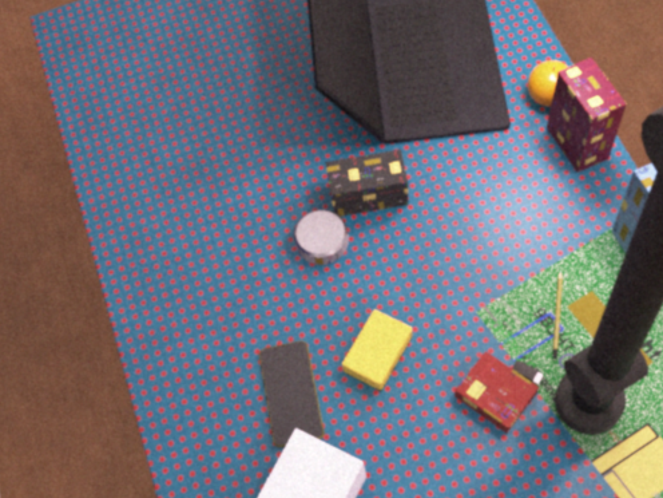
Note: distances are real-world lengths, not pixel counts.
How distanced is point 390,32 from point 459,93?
179 millimetres

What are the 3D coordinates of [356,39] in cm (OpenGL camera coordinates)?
(4.2, 35.9, -162.0)

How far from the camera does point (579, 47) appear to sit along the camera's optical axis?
2.754m

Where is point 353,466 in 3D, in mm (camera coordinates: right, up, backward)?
(30, -292, -1263)

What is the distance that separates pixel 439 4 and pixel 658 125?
1.011 metres

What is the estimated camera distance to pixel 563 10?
9.258 feet

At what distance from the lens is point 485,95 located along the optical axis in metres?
1.607

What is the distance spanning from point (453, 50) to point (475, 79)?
7.4 cm

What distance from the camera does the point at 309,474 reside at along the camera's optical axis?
126.3 centimetres

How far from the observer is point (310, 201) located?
1555 mm

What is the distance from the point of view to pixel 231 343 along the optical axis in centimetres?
145.0

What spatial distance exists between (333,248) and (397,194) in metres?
0.136

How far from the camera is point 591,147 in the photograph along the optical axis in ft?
4.861

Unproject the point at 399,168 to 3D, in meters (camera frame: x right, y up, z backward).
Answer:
(0.106, 0.127, -1.485)

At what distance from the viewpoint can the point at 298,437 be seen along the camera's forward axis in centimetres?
128.8

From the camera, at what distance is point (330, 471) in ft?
4.140
